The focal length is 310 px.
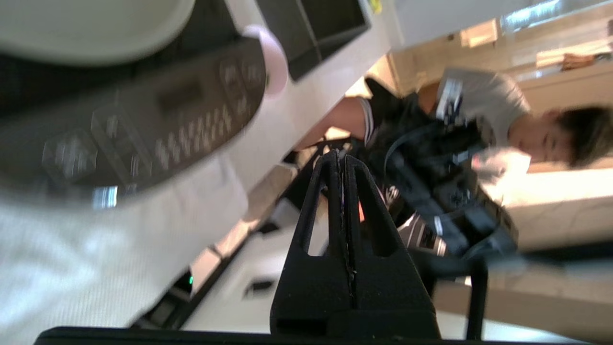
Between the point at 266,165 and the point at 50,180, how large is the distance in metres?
0.421

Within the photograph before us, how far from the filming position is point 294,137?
65.5cm

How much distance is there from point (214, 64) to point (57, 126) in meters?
0.129

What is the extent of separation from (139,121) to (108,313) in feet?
0.895

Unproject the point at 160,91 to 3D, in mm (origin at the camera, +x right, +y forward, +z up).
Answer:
(-107, 226, 62)

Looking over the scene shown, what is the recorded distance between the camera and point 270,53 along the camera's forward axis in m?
0.573

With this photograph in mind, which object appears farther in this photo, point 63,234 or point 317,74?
point 317,74

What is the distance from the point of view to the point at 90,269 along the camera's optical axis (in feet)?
1.147

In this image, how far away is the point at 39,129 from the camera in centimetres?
16.8

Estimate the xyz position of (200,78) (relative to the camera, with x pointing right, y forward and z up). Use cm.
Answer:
(-8.7, 25.4, 8.0)

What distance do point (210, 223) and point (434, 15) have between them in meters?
0.994

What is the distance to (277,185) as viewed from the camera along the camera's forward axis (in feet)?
1.983

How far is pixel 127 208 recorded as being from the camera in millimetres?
389

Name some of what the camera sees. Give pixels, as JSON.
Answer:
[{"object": "person", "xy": [503, 125]}]

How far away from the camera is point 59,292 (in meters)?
0.328

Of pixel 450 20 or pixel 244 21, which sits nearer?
pixel 244 21

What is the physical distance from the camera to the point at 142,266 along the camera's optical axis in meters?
0.398

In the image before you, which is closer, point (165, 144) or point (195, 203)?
point (165, 144)
